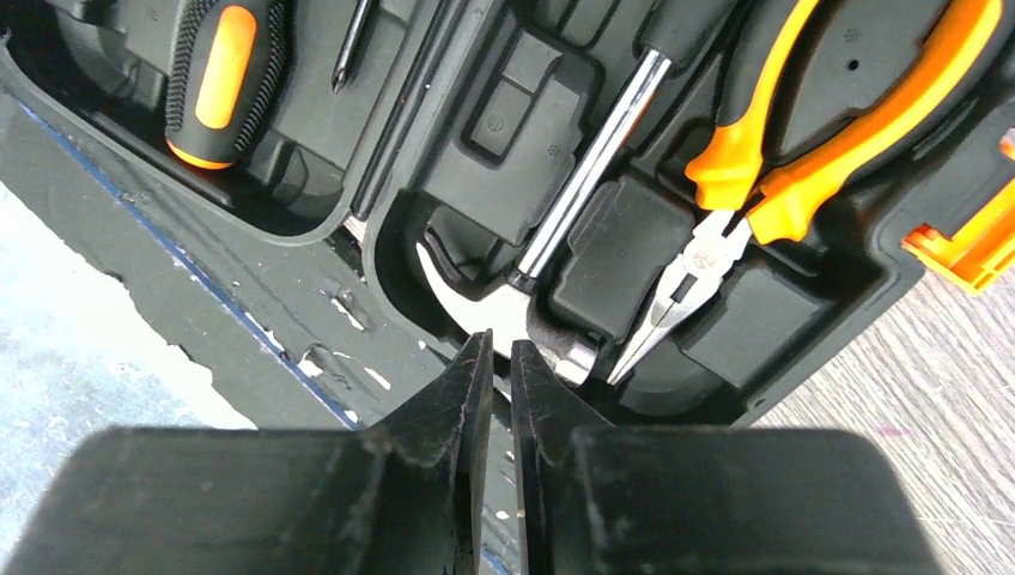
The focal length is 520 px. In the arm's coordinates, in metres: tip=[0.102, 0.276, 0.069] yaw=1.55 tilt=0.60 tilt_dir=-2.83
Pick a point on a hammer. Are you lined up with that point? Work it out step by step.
Hammer: pixel (498, 308)
Going straight down, the gripper lands at: (521, 310)
Offset right in the picture ≈ -0.008 m
Offset up in the picture ≈ 0.001 m
Picture right, in the arm's axes = (cos(yaw), sin(yaw)) = (cos(1.55), sin(1.55)) = (0.021, 1.000)
Picture up, in the arm's axes = (-sin(yaw), cos(yaw)) = (-1.000, 0.021)
Move = offset right × picture right + offset up × picture up = -0.008 × (0.021, 1.000) + 0.001 × (-1.000, 0.021) = (-0.001, -0.008) m
New position = tip + move = (0.102, 0.276) + (-0.001, -0.008) = (0.101, 0.268) m
Length of the move = √((-0.001)² + (-0.008)²) = 0.008 m
Lined up (within 0.02 m)? 0.008 < 0.02, so yes
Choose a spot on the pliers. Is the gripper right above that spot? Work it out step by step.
Pliers: pixel (791, 192)
Going straight down, the gripper lands at: (521, 310)
Offset right in the picture ≈ 0.079 m
Offset up in the picture ≈ 0.044 m
Picture right, in the arm's axes = (cos(yaw), sin(yaw)) = (cos(1.55), sin(1.55)) = (0.021, 1.000)
Picture up, in the arm's axes = (-sin(yaw), cos(yaw)) = (-1.000, 0.021)
Move = offset right × picture right + offset up × picture up = 0.079 × (0.021, 1.000) + 0.044 × (-1.000, 0.021) = (-0.042, 0.080) m
New position = tip + move = (0.102, 0.276) + (-0.042, 0.080) = (0.060, 0.356) m
Length of the move = √((-0.042)² + 0.080²) = 0.090 m
Lined up (within 0.02 m)? 0.090 ≥ 0.02, so no
